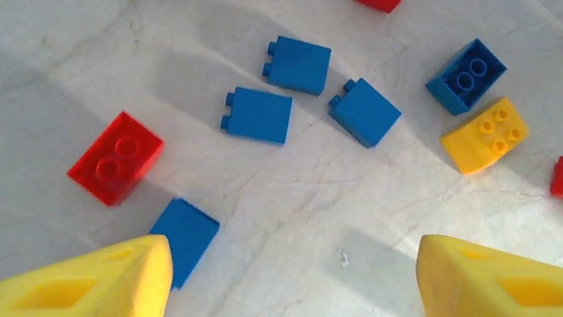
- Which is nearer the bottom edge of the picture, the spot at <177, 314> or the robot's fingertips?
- the spot at <177, 314>
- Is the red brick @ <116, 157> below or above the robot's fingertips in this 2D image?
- above
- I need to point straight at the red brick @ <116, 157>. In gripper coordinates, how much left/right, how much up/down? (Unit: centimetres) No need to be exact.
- 10 cm to the left; 5 cm down
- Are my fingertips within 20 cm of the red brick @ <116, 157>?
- yes
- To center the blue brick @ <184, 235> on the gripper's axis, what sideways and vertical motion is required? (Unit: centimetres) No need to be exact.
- 6 cm to the left; 8 cm down
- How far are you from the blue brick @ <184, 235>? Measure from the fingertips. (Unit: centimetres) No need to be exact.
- 13 cm
